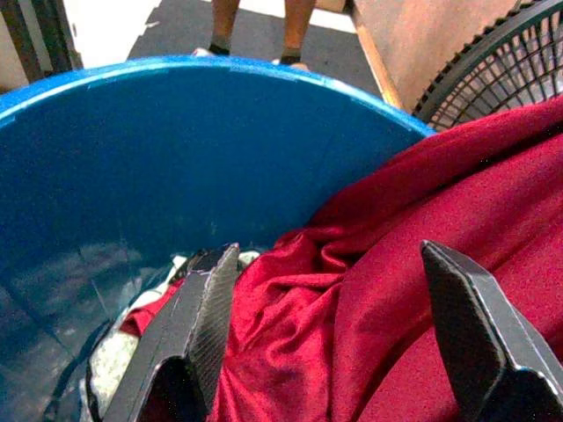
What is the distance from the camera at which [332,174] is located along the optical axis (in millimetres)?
285

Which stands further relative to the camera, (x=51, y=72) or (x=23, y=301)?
(x=51, y=72)

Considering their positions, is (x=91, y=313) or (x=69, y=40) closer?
(x=91, y=313)

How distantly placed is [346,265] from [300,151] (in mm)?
94

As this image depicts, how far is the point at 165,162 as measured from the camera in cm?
25.2

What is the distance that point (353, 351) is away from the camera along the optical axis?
18.6 cm

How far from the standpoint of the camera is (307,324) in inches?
9.15

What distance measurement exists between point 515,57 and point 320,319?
265 mm

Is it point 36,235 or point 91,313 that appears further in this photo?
point 91,313

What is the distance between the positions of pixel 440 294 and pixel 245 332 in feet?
0.60

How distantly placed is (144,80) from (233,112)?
0.06 metres

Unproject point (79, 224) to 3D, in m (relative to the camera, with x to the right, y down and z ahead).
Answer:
(-0.131, 0.010, 0.228)

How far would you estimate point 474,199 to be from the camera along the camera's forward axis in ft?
0.57

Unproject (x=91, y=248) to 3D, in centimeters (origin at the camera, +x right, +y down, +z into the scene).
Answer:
(-13.3, 2.7, 24.7)

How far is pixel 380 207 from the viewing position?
25.1cm

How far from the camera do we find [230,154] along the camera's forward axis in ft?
0.89

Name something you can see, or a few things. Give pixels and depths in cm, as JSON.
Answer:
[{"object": "garment", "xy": [352, 291], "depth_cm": 21.3}]

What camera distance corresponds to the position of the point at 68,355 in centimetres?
25.8
